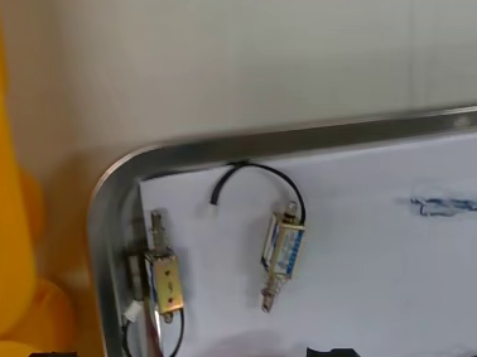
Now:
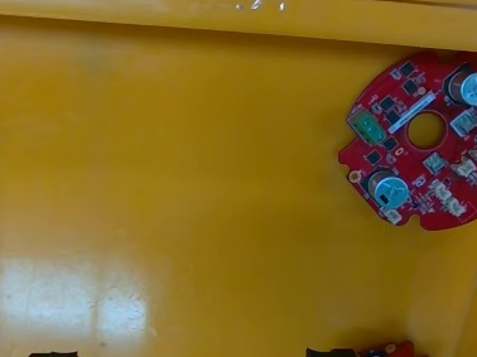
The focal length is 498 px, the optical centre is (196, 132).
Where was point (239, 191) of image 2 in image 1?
out of view
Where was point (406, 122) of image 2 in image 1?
out of view
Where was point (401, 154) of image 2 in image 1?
out of view
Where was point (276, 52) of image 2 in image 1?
out of view
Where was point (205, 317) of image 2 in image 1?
out of view
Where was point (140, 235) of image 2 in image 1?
out of view
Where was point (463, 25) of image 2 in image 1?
out of view
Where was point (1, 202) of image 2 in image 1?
out of view
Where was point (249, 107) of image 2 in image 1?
out of view
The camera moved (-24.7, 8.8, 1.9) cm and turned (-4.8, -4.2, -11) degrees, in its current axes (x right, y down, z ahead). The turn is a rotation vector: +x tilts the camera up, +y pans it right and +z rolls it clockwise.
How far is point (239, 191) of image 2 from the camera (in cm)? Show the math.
Same point in image 1: out of view, so can't triangulate
Depth by eye ~ 26.6 cm
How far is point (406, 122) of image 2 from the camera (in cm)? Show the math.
Same point in image 1: out of view, so can't triangulate
Depth by eye ~ 25.0 cm
